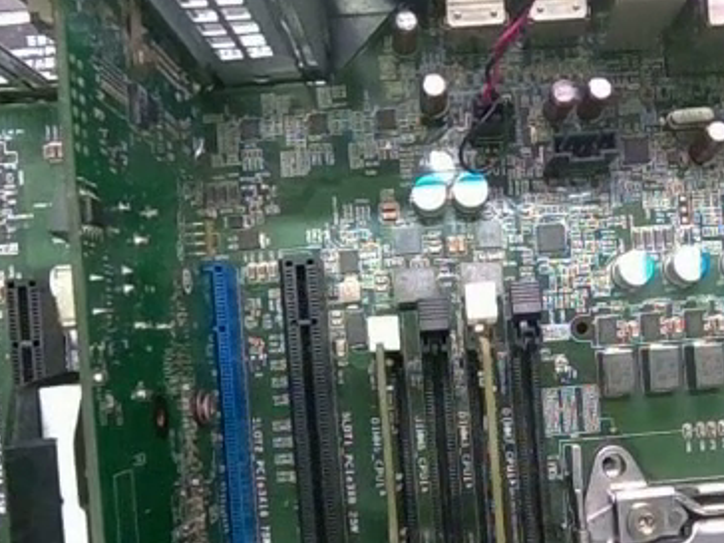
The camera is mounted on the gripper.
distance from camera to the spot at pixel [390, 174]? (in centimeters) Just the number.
18.7
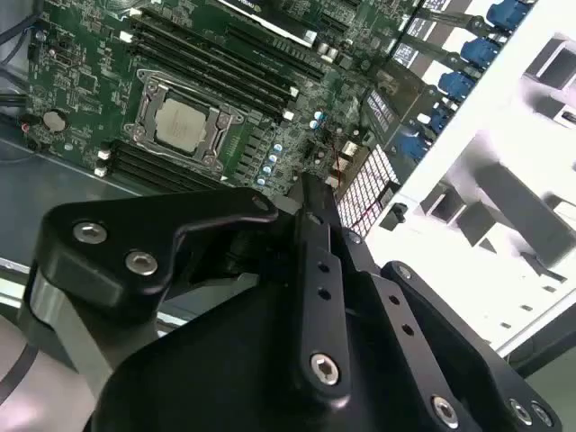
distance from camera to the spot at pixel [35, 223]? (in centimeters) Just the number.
29.0
